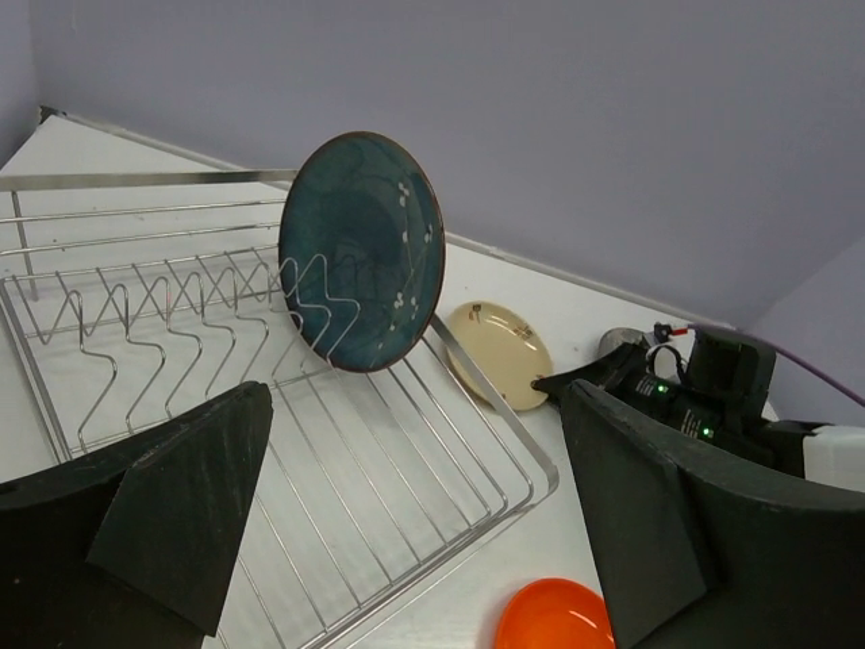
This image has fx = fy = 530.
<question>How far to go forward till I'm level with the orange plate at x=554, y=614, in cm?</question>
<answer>Around 1.5 cm forward.</answer>
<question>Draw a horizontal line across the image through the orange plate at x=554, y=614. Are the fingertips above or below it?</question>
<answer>The fingertips appear above the orange plate at x=554, y=614 in the image.</answer>
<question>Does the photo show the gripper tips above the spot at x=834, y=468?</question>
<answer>Yes.</answer>
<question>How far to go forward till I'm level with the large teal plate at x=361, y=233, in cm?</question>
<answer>Around 28.0 cm forward.</answer>
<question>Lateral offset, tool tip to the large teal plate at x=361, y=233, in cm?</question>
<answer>5.9 cm to the left or so.</answer>
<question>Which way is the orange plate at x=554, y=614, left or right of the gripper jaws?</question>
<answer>Right.</answer>
